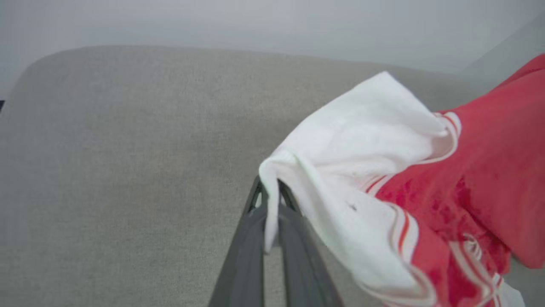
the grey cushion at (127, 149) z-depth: 26 cm
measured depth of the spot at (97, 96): 29 cm
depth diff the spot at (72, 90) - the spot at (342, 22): -14 cm
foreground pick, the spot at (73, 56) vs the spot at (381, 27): the spot at (73, 56)
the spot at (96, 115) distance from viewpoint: 27 cm
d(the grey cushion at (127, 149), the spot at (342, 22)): 45 cm
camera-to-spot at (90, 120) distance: 27 cm
